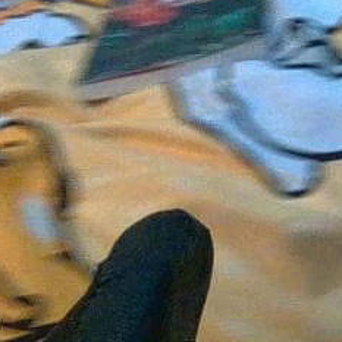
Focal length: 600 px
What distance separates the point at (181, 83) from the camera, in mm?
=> The point at (181, 83) sits about 391 millimeters away.
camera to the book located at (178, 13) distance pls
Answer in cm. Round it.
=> It's about 47 centimeters away.
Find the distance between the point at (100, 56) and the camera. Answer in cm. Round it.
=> Roughly 45 centimeters from the viewpoint.
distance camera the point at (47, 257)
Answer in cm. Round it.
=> Somewhere near 30 centimeters.
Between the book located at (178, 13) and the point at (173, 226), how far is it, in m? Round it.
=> approx 0.40 meters
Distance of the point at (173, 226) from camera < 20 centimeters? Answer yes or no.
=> yes
